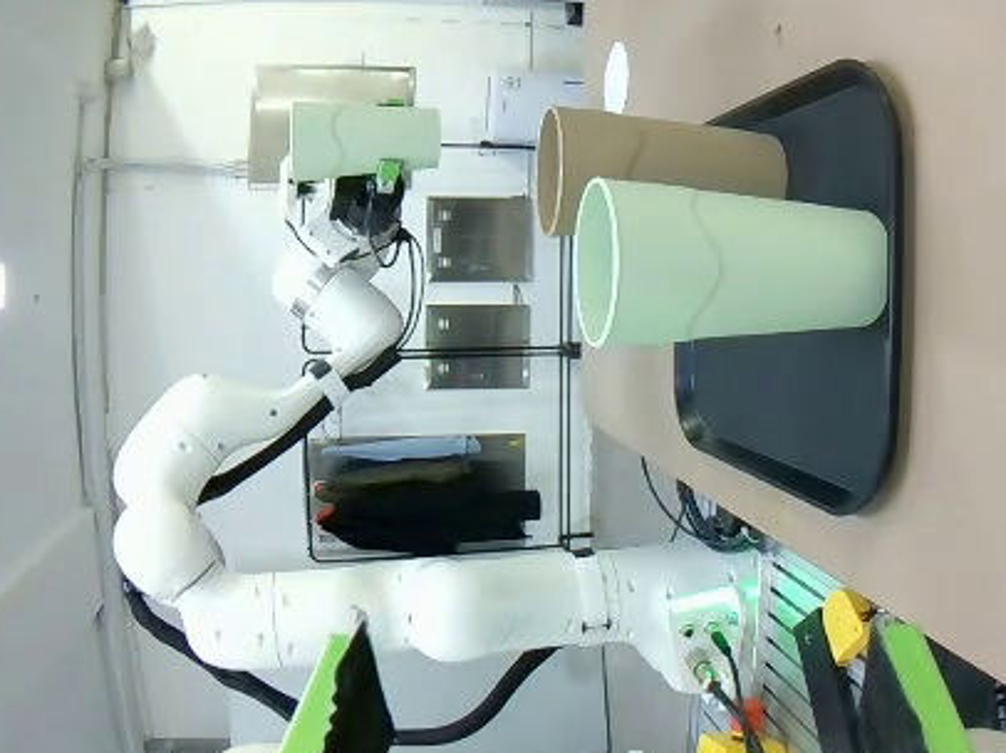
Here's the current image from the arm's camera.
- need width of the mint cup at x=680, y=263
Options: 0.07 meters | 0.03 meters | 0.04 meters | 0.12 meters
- 0.07 meters
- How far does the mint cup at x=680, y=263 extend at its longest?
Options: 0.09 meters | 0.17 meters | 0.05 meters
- 0.17 meters
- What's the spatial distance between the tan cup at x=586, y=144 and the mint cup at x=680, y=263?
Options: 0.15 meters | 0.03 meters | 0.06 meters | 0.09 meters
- 0.15 meters
